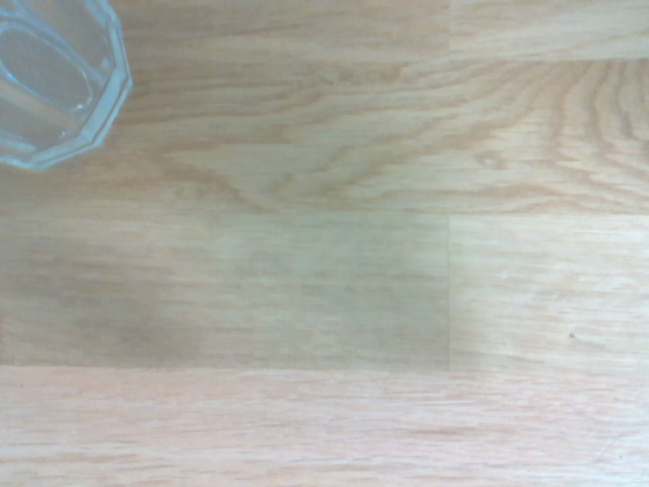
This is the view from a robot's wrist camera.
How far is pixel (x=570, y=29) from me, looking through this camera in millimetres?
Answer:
202 millimeters
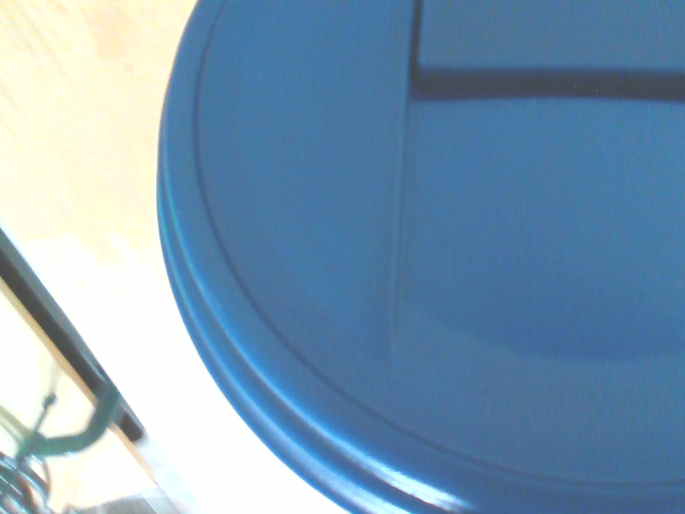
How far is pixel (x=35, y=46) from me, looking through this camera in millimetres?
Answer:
340 millimeters
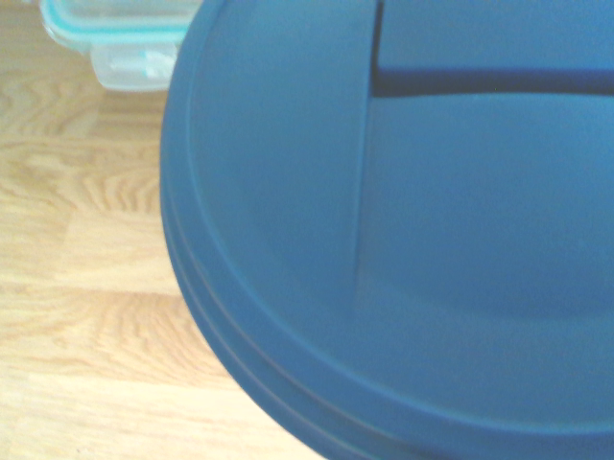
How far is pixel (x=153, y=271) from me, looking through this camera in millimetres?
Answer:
347 millimeters
